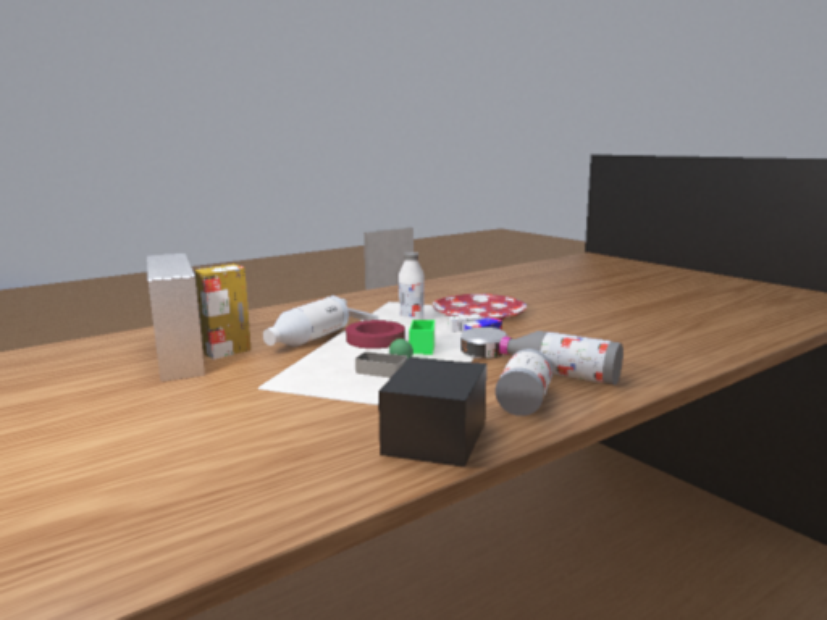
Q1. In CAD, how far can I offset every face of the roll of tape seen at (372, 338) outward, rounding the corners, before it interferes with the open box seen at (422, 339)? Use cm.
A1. 1.5 centimeters.

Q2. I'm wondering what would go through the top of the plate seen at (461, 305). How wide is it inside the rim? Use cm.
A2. 19.8 centimeters.

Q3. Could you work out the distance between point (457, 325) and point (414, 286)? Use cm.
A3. 12.3 centimeters.

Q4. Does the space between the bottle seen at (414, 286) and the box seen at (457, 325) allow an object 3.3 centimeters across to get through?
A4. Yes.

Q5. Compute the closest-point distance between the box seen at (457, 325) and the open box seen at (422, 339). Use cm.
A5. 7.0 centimeters.

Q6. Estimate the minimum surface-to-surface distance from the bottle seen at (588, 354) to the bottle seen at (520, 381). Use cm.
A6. 1.2 centimeters.

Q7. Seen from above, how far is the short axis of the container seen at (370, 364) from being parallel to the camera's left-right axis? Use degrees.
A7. 69°.

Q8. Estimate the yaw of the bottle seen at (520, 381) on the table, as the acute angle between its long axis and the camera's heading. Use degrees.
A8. 19°.

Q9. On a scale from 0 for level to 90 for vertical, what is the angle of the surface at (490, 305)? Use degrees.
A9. 2°.

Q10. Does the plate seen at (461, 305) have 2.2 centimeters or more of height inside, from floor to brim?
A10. No.

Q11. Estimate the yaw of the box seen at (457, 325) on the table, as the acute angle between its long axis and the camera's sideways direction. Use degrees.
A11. 19°.

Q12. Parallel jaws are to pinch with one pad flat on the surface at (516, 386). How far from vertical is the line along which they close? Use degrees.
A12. 90°.

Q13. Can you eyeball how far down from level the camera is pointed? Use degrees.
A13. 15°.

